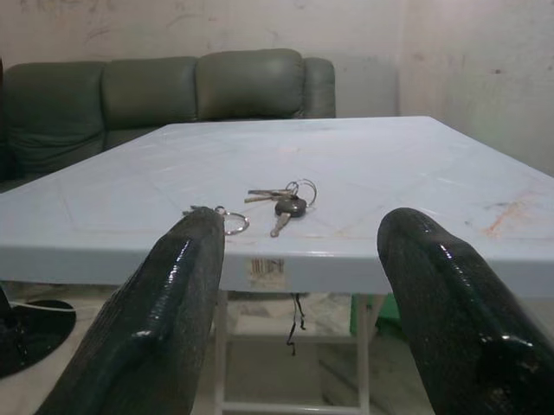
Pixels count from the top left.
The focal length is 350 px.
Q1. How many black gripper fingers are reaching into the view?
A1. Two gripper fingers.

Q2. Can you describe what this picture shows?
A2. Two black gripper fingers point towards some keys on metal rings lying on a white table, with a padded sofa and a scuffed pale wall behind.

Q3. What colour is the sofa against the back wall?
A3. The sofa is a dark greyish green.

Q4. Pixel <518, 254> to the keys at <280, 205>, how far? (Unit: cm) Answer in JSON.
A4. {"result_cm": 22.0}

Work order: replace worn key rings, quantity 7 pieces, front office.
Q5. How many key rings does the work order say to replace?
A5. The work order says to replace 7 key rings.

